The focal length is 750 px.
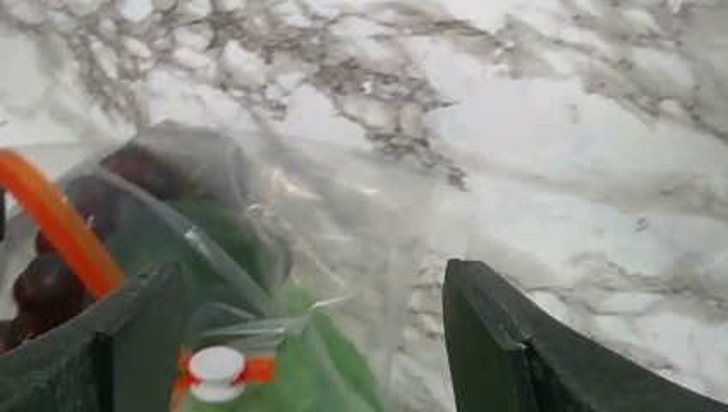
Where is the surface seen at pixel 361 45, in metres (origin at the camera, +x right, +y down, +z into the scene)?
(-0.002, -0.105, 0.484)

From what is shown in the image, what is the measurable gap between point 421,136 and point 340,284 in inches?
4.10

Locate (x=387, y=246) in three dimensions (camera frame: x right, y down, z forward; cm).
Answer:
(1.3, 2.4, 44.3)

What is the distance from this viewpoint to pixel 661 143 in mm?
451

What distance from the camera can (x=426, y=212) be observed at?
0.447m

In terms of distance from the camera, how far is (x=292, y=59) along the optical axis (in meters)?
0.484

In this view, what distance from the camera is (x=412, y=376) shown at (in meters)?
0.420

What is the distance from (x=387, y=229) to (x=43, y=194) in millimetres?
262

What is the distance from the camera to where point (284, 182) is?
459 millimetres

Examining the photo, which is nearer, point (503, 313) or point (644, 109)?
point (503, 313)

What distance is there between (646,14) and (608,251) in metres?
0.161

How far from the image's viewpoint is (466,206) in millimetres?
447

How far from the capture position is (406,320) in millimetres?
429

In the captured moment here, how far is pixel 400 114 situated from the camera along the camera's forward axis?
468 mm

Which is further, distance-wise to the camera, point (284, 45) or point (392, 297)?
point (284, 45)

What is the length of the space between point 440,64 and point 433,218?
0.103 meters

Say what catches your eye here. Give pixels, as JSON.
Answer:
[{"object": "slider", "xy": [217, 369]}]

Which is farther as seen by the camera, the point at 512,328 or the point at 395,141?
the point at 395,141
